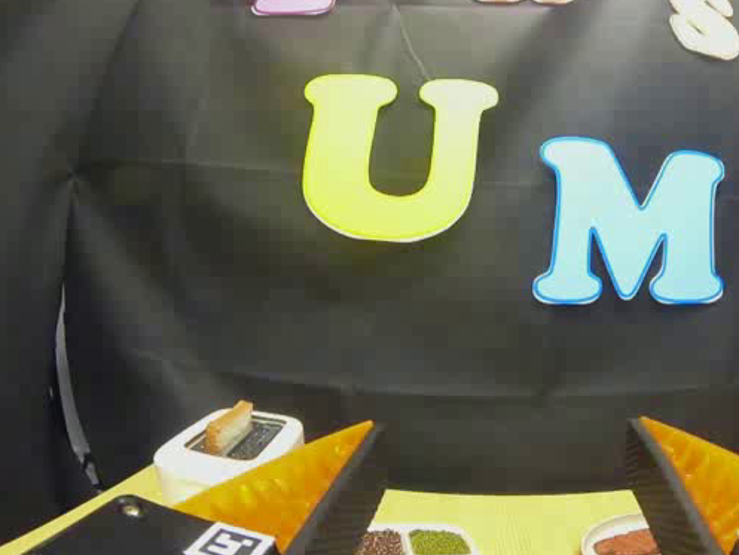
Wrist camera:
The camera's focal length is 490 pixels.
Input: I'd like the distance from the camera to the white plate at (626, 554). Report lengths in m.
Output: 0.40 m
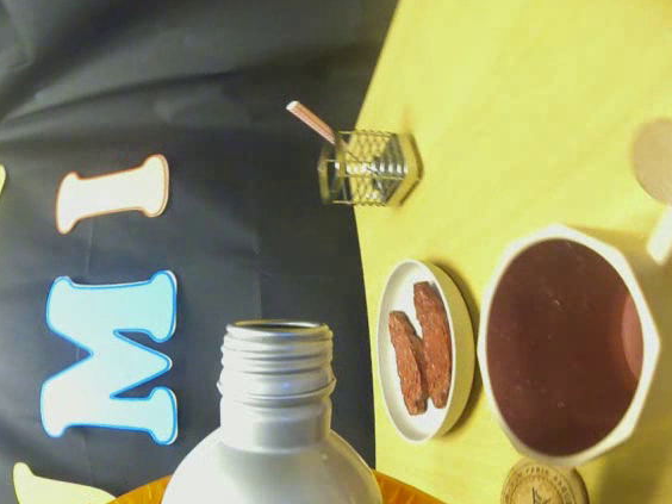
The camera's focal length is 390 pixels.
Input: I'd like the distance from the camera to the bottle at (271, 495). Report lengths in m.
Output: 0.07 m
